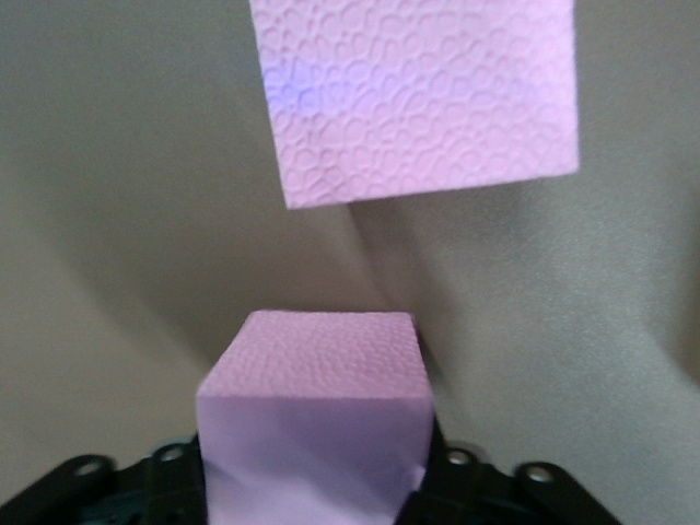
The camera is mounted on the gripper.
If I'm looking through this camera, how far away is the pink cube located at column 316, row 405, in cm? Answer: 10.5 centimeters
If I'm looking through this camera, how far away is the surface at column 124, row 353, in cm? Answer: 18.7 centimeters
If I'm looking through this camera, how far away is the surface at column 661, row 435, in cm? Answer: 15.4 centimeters
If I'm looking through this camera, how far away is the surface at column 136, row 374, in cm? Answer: 18.9 centimeters
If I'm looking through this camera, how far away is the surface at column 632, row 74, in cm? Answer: 12.9 centimeters
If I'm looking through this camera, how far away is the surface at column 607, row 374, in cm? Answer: 15.2 centimeters
